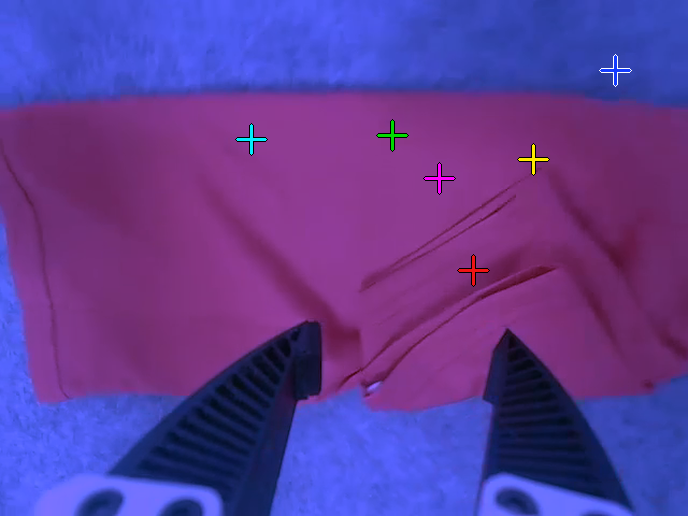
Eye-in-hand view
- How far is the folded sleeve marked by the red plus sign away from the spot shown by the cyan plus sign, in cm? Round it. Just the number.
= 12
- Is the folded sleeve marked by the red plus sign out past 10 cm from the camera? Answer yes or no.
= yes
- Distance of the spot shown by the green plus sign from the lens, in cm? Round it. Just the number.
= 22
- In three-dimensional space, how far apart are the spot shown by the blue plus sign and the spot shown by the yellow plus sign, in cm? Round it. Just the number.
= 5
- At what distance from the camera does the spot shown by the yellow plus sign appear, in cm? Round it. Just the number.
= 20
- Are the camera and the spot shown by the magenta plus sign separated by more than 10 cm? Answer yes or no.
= yes
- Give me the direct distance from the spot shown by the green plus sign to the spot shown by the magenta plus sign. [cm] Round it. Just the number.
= 3
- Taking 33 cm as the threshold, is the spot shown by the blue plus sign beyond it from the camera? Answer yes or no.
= no
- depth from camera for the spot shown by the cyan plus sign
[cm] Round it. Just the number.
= 23
